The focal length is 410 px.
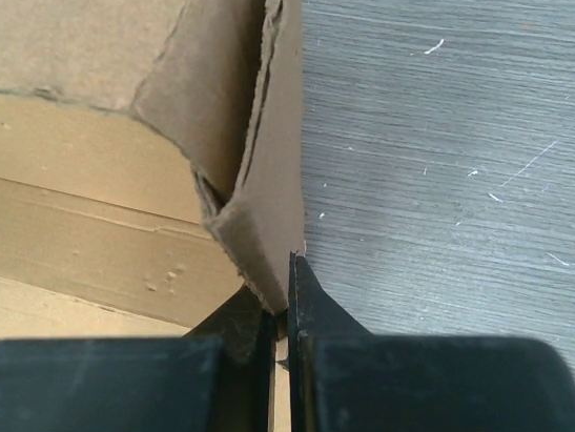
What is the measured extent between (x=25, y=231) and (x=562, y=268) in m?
0.30

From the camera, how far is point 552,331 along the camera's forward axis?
0.744 feet

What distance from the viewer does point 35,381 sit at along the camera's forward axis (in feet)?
0.11

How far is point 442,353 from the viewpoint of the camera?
34mm

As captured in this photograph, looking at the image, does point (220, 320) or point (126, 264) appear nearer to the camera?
point (220, 320)

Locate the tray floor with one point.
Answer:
(49, 239)

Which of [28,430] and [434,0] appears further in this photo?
[434,0]

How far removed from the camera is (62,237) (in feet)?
0.78

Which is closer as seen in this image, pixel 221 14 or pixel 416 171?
pixel 221 14

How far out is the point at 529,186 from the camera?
0.734 ft

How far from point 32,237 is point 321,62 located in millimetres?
195

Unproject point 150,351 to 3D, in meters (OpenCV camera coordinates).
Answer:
(-0.011, 0.011, 0.034)

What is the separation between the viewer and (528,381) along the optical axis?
0.105 feet

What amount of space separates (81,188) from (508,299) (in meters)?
0.25

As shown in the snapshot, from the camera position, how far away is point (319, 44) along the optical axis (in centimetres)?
23.3

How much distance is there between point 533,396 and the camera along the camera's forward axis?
0.103ft

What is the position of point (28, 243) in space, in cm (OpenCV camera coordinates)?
(-14.9, 1.6, 23.6)

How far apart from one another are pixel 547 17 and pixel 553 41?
0.01 m
